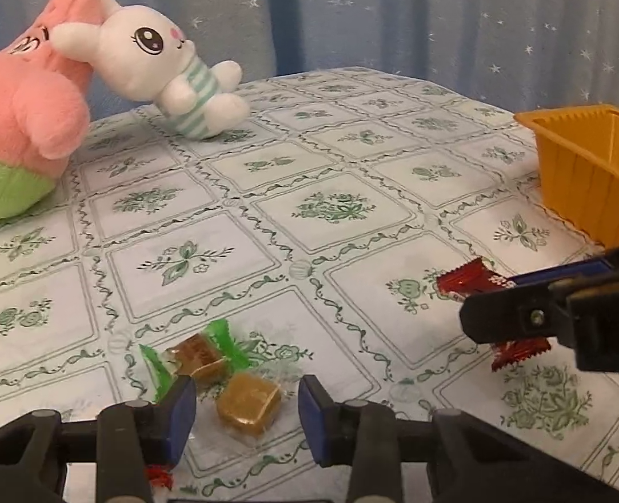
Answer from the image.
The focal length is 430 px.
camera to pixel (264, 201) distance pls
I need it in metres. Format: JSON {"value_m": 0.283}
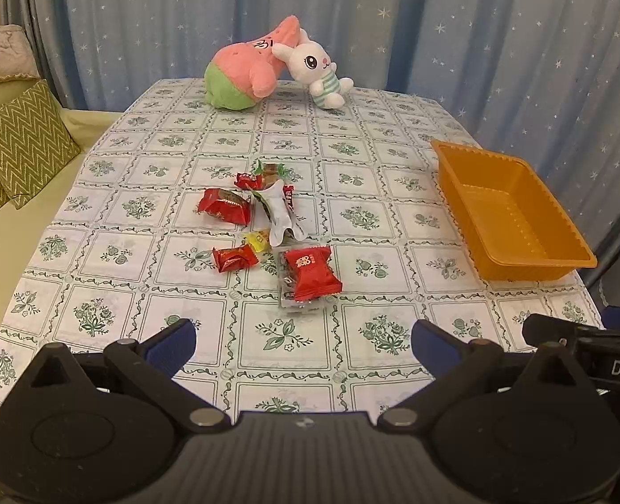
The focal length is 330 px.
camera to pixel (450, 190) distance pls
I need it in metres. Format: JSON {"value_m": 0.452}
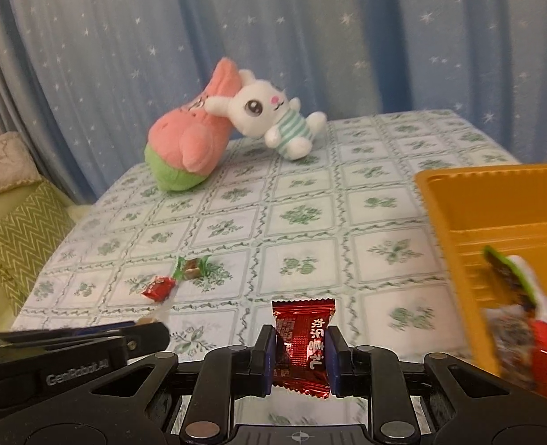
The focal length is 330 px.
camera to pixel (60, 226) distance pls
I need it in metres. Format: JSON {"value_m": 1.091}
